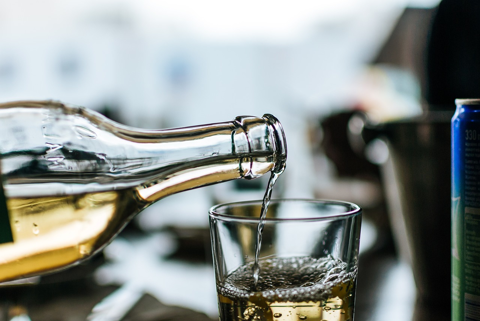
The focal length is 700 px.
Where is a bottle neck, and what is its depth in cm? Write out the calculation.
Location: (210, 154)
Edges: (143, 168), (283, 139)
Size in pixels = √((283 - 143)² + (168 - 139)²) = 143 px
Actual size ≈ 7.5 cm
Depth = focal length · actual size / size in pixels = 700 · 7.5 / 143 = 36.7 cm
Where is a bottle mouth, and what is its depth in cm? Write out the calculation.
Location: (277, 141)
Edges: (272, 114), (282, 170)
Size in pixels = √((282 - 272)² + (170 - 114)²) = 57 px
Actual size ≈ 2.9 cm
Depth = focal length · actual size / size in pixels = 700 · 2.9 / 57 = 35.6 cm
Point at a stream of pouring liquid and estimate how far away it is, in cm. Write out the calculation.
Location: (263, 221)
Edges: (254, 287), (273, 170)
Size in pixels = √((273 - 254)² + (287 - 170)²) = 119 px
Actual size ≈ 6.0 cm
Depth = focal length · actual size / size in pixels = 700 · 6.0 / 119 = 35.3 cm
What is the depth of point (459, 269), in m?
0.329
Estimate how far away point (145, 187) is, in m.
0.388
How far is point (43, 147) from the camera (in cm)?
38.0
